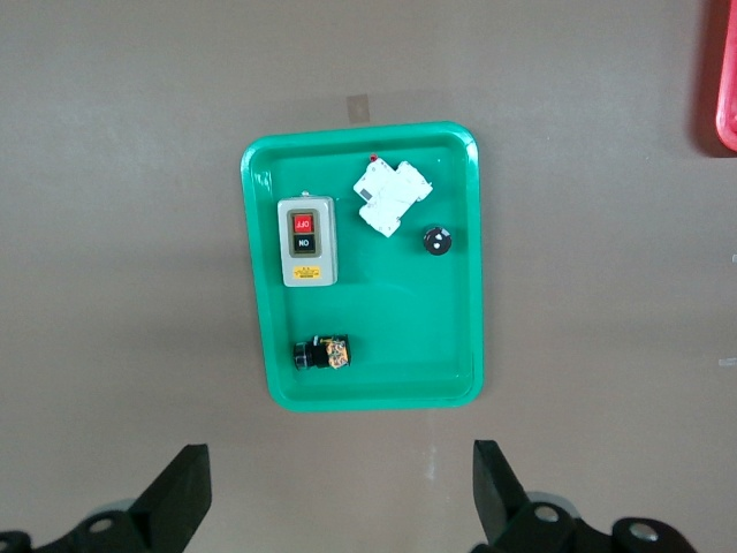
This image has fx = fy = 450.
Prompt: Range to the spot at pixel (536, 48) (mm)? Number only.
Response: 476

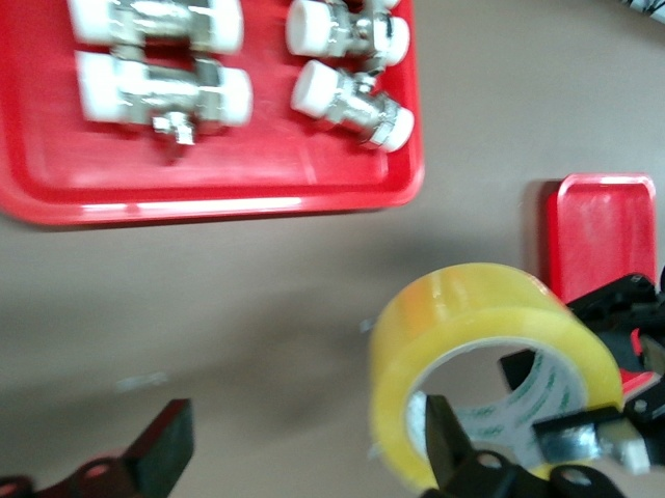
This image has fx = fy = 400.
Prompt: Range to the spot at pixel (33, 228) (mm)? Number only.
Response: 264

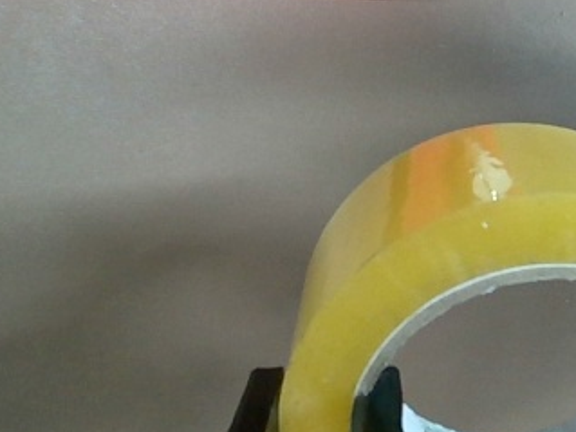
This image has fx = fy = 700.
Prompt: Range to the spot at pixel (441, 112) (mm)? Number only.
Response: 386

